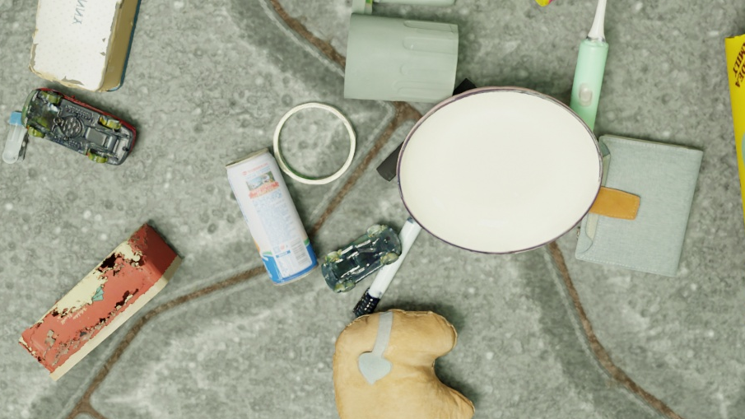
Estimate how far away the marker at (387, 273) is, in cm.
79.5
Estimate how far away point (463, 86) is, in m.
0.758
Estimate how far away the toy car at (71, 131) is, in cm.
79.4
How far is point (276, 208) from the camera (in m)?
0.755
